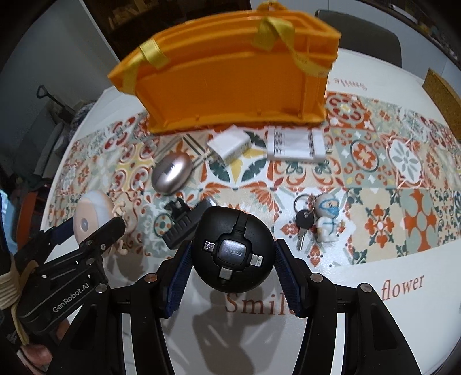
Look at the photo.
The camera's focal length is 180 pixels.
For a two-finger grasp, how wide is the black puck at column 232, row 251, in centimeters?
Roughly 5.2 cm.
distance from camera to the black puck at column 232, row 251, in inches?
Roughly 4.0 in.
